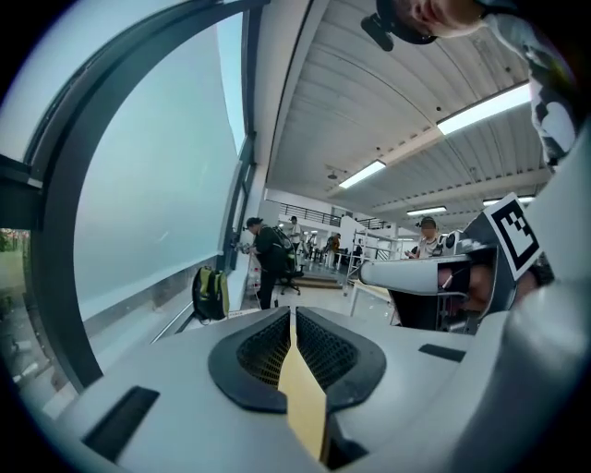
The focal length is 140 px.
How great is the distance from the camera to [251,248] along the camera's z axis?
76.58 inches

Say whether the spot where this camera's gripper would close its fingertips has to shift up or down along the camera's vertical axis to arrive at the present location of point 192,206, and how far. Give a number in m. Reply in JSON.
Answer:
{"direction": "up", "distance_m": 0.275}

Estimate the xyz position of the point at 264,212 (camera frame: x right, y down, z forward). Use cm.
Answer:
(-57.6, -54.2, 267.7)

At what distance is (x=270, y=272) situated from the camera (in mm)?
1936

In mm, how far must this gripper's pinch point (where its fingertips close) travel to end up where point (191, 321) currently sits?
1080

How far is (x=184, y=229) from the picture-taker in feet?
2.446

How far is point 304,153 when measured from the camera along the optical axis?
2.496m

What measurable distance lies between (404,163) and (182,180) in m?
3.194

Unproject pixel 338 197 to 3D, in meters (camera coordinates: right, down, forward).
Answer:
(1.418, -1.348, 4.216)

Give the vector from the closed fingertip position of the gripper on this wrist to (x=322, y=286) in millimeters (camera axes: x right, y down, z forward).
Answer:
(764, 1215, 3469)

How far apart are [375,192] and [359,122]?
2340 mm

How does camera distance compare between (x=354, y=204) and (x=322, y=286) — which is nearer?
(x=322, y=286)

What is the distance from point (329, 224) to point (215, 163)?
175.04 inches

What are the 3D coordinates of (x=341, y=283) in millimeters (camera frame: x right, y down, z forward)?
(1473, 1360, 4109)

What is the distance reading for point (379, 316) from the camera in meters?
2.173

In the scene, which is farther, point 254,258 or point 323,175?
point 323,175

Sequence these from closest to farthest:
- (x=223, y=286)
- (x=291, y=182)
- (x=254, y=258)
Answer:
(x=223, y=286) → (x=254, y=258) → (x=291, y=182)

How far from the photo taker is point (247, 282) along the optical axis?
2364 mm

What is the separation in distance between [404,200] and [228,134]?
4403 millimetres

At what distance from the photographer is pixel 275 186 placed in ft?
12.840

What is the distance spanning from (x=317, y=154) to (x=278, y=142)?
0.808 metres

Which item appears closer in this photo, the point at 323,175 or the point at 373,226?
the point at 323,175

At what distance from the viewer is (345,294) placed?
3.193 meters

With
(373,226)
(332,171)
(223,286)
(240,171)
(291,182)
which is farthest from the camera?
(373,226)

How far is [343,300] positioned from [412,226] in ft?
12.342

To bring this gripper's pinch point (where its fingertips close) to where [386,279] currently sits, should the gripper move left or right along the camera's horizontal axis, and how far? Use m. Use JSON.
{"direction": "right", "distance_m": 0.076}

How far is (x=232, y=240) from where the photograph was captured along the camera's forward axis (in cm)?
229.6
